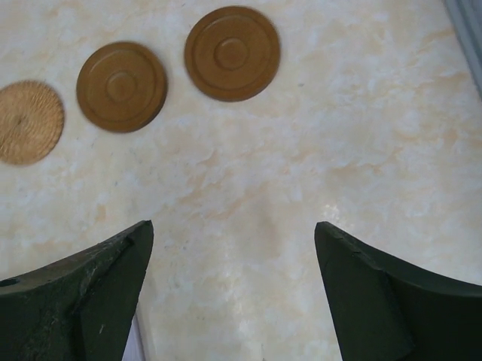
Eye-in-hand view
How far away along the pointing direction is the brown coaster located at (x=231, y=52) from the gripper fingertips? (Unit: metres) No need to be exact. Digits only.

0.24

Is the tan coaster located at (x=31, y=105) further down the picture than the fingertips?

no

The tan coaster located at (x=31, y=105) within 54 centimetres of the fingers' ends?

yes

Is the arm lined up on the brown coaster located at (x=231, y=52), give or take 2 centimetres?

no

